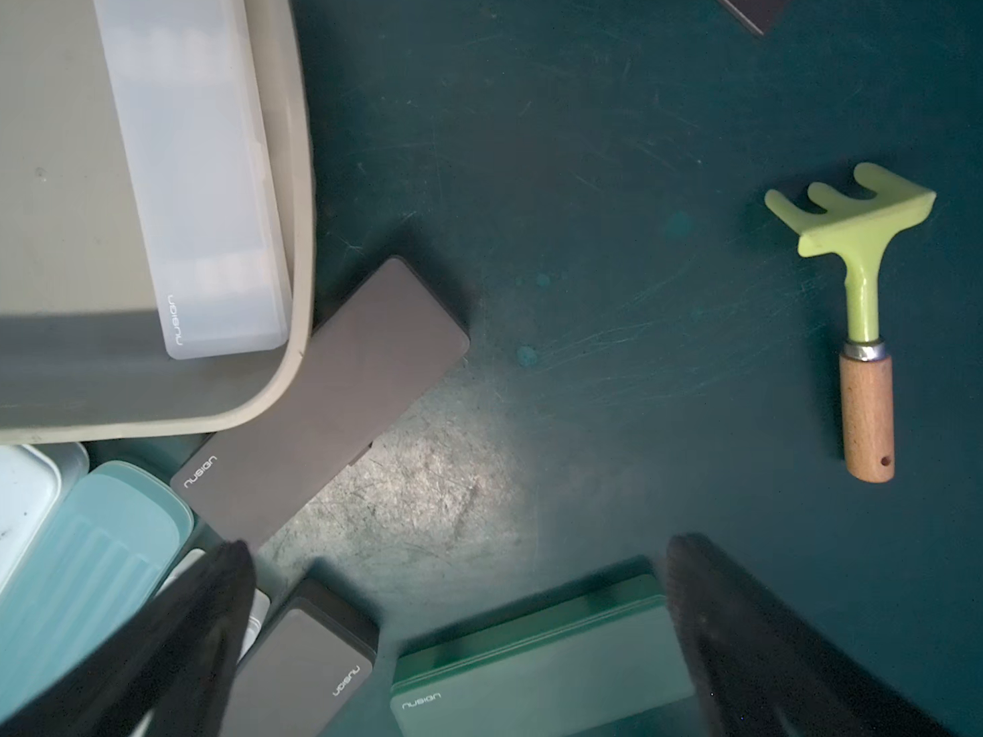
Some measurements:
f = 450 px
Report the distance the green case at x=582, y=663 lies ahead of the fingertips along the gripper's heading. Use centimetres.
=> 11.3 centimetres
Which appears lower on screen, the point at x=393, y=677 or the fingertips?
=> The point at x=393, y=677
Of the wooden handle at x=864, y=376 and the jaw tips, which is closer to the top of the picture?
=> The wooden handle at x=864, y=376
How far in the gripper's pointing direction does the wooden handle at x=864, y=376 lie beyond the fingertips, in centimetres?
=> 16.3 centimetres
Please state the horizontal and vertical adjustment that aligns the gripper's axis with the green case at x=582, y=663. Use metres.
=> Right by 0.088 metres and down by 0.237 metres
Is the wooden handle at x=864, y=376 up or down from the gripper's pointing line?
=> Down
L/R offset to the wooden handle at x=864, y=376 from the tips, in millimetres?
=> Right by 242 millimetres
